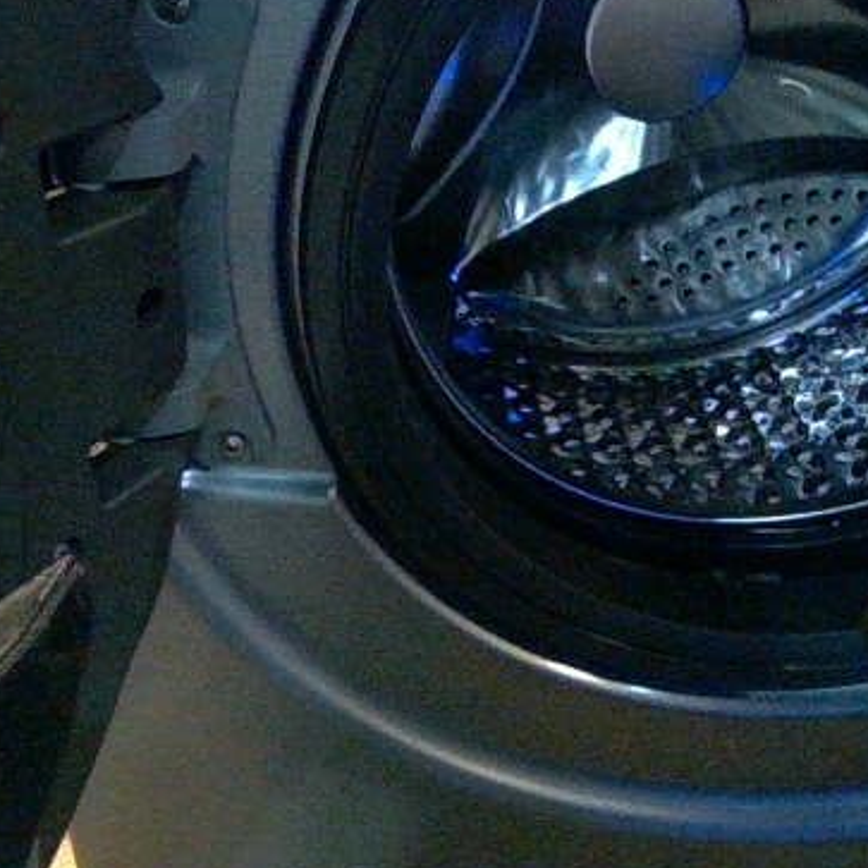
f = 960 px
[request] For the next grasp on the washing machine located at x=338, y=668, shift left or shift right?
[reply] Left.
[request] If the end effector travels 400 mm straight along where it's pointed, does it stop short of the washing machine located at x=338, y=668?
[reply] No.
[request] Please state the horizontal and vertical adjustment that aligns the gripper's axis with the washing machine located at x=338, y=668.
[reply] Left: 28 mm / down: 218 mm.
